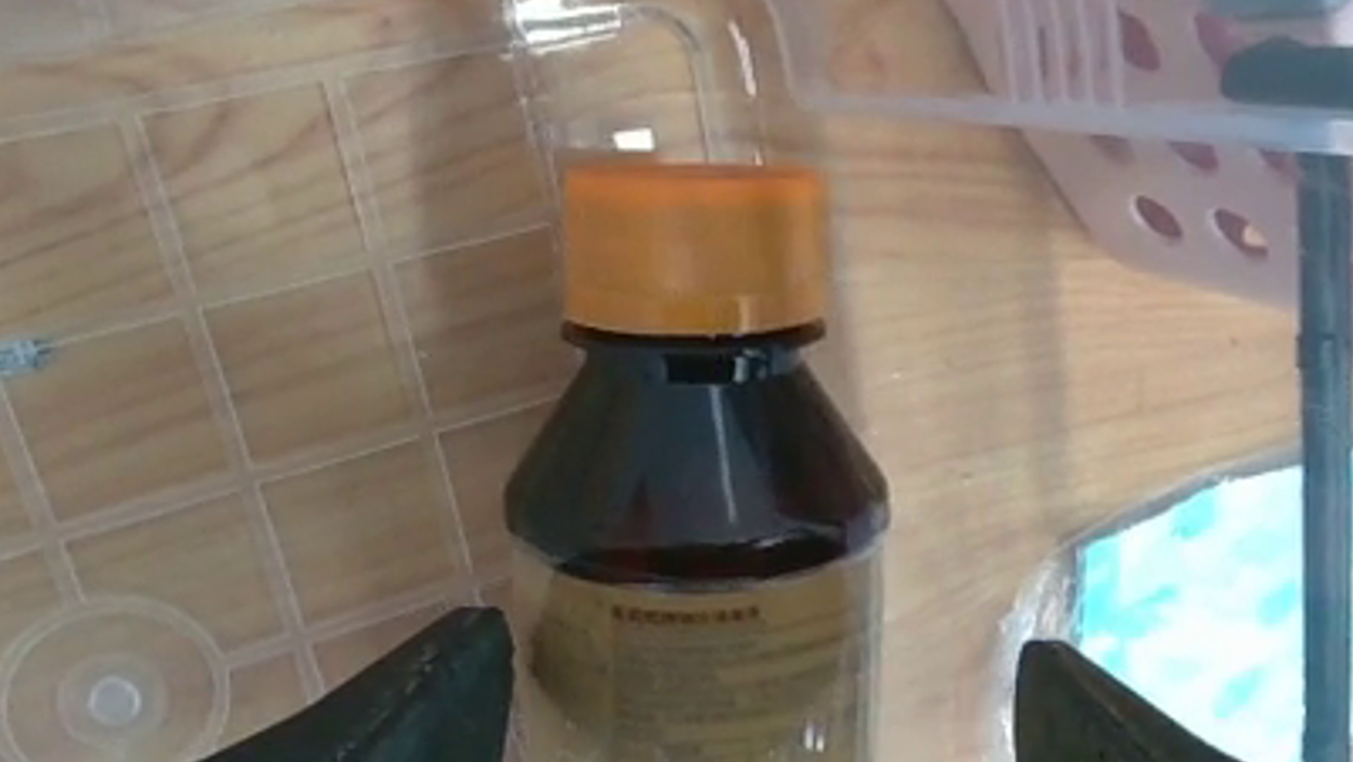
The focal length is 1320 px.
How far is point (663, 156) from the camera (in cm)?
17.0
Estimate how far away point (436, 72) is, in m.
0.15
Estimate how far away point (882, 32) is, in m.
0.18
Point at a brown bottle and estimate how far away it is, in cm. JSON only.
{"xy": [693, 507], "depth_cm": 12.6}
